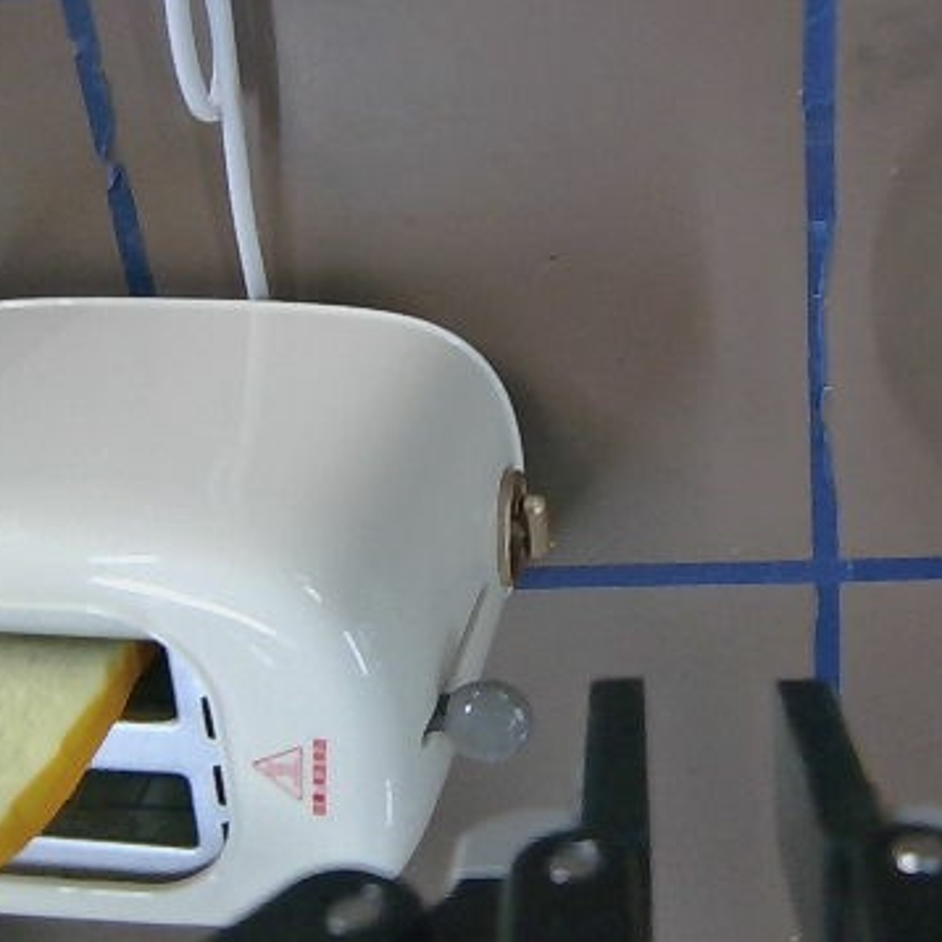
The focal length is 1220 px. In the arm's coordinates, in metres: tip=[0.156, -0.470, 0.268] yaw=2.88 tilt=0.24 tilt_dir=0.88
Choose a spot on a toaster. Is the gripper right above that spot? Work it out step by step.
Toaster: at (277, 493)
Going straight down, the gripper lands at: (734, 242)
Offset right in the picture ≈ -0.117 m
Offset up in the picture ≈ -0.035 m
Picture right, in the arm's axes = (cos(yaw), sin(yaw)) = (cos(2.88), sin(2.88)) = (-0.966, 0.259)
Picture up, in the arm's axes = (-sin(yaw), cos(yaw)) = (-0.259, -0.966)
Move = offset right * picture right + offset up * picture up = -0.117 * (-0.966, 0.259) + (-0.035) * (-0.259, -0.966) = (0.122, 0.004) m
Target = tip + move = (0.156, -0.470) + (0.122, 0.004) = (0.278, -0.466) m
Distance to move = sqrt(0.122^2 + 0.004^2) = 0.122 m
Lined up (within 0.02 m)? 0.122 >= 0.02, so no
